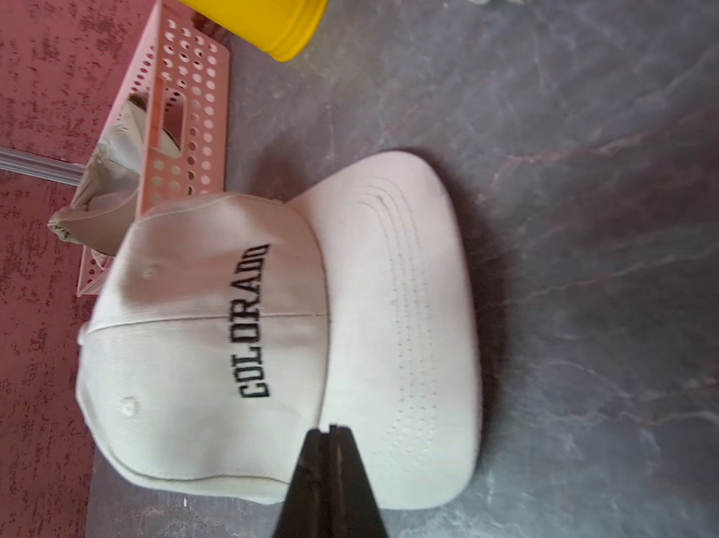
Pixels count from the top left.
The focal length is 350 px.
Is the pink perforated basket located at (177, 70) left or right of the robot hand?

left

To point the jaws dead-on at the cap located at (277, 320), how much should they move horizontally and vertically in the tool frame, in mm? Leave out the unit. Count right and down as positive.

[-25, 20]

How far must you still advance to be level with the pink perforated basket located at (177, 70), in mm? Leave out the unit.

324

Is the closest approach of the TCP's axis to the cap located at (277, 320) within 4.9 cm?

yes

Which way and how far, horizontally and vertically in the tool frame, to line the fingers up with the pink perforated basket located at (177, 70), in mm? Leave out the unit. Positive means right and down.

[-151, -82]

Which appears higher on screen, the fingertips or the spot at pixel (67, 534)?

the fingertips

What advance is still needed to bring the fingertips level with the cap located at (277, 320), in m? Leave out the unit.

0.080

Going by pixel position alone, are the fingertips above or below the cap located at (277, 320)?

below

